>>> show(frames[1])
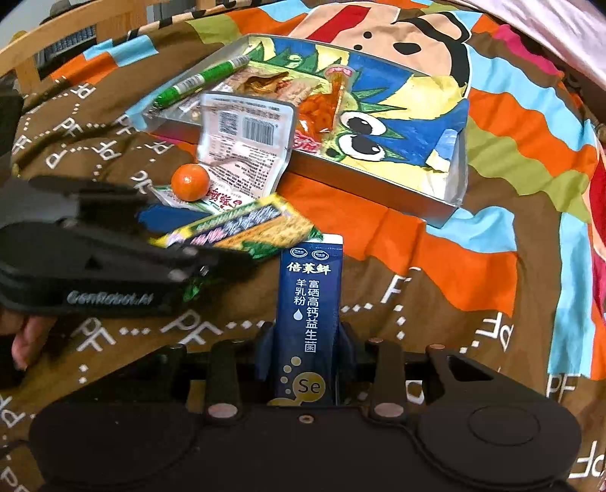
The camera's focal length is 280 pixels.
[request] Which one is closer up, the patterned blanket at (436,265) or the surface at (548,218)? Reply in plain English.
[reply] For the patterned blanket at (436,265) versus the surface at (548,218), closer to the camera is the patterned blanket at (436,265).
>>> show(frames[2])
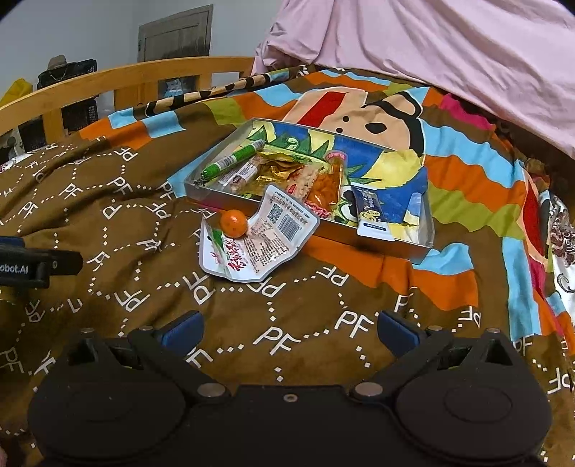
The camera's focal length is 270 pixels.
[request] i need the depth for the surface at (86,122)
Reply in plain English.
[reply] From where the picture was taken, the surface at (86,122) is about 1.441 m away.
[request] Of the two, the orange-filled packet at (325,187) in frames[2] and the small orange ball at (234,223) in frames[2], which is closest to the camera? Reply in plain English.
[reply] Of the orange-filled packet at (325,187) in frames[2] and the small orange ball at (234,223) in frames[2], the camera is closer to the small orange ball.
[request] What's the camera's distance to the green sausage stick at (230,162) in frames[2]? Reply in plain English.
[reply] The distance between the lens and the green sausage stick at (230,162) in frames[2] is 0.357 m.
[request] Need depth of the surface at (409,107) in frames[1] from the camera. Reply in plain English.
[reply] The camera sees the surface at (409,107) in frames[1] at a depth of 0.317 m.
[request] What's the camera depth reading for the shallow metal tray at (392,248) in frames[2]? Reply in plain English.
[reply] The depth of the shallow metal tray at (392,248) in frames[2] is 0.315 m.
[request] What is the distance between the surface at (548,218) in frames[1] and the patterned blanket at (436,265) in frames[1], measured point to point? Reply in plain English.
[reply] Straight-line distance, the surface at (548,218) in frames[1] to the patterned blanket at (436,265) in frames[1]: 0.177 m.
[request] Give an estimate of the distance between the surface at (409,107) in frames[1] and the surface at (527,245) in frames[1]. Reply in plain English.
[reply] In the real scene, the surface at (409,107) in frames[1] and the surface at (527,245) in frames[1] are separated by 0.232 m, point to point.
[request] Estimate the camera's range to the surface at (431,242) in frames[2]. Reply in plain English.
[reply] The surface at (431,242) in frames[2] is at a depth of 0.304 m.
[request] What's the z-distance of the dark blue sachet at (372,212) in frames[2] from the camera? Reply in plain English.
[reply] The estimated depth of the dark blue sachet at (372,212) in frames[2] from the camera is 0.332 m.
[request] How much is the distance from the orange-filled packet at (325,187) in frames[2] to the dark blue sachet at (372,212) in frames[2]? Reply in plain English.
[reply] Taking depth into account, the orange-filled packet at (325,187) in frames[2] and the dark blue sachet at (372,212) in frames[2] are 0.079 m apart.
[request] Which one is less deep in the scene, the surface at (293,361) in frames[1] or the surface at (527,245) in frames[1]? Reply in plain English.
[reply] In the comparison between the surface at (293,361) in frames[1] and the surface at (527,245) in frames[1], the closer to the camera is the surface at (293,361) in frames[1].
